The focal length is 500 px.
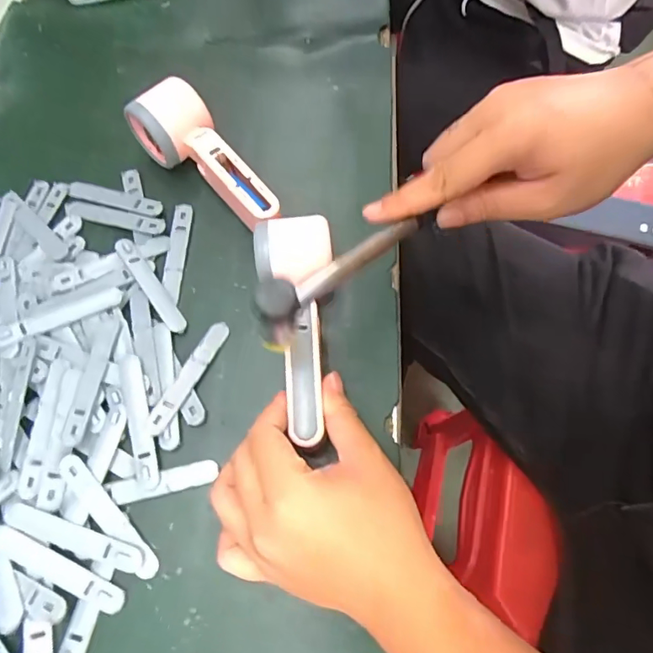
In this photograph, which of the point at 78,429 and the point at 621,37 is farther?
the point at 621,37

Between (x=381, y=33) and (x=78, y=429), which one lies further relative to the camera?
(x=381, y=33)

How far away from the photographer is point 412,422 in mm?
1109

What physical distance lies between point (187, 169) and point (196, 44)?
0.494ft

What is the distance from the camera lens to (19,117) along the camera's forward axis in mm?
467

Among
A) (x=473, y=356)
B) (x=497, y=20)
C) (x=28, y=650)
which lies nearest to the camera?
(x=28, y=650)

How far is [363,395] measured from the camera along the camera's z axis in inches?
14.05

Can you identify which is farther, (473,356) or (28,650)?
(473,356)

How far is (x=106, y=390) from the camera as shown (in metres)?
0.357

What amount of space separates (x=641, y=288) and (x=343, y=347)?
26.9cm

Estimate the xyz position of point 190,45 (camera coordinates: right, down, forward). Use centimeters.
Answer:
(-13.2, -27.3, 48.4)

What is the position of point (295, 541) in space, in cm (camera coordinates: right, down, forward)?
(-1.6, 11.3, 26.1)

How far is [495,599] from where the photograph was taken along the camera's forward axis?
0.499m

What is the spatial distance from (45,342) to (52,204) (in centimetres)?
13.4

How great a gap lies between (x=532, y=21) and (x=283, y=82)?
0.380 metres

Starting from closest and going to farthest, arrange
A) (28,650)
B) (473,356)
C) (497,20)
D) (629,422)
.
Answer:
(28,650) → (629,422) → (473,356) → (497,20)

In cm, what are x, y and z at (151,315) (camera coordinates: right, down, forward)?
(-13.5, -0.9, 38.2)

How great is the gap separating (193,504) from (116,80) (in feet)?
1.355

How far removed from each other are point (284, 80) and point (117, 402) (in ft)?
1.096

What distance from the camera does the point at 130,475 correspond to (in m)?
0.340

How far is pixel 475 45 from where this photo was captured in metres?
0.659

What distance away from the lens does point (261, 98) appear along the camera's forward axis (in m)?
0.460

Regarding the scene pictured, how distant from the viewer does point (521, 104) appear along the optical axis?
0.271 meters
